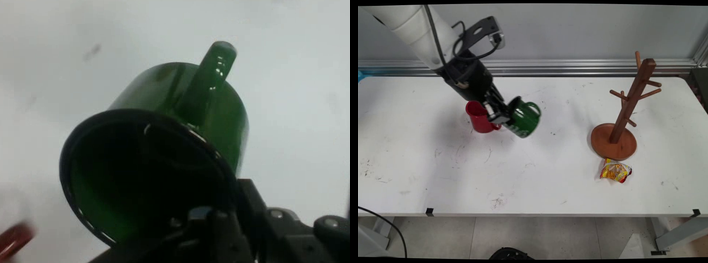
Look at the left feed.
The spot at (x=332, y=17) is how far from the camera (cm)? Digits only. 47.1
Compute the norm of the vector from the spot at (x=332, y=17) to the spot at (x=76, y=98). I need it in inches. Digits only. 11.4
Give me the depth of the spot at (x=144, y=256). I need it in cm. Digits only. 12.1
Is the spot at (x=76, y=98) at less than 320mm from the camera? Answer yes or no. no
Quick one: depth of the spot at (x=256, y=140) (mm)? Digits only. 430
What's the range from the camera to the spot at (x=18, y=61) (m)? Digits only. 0.416
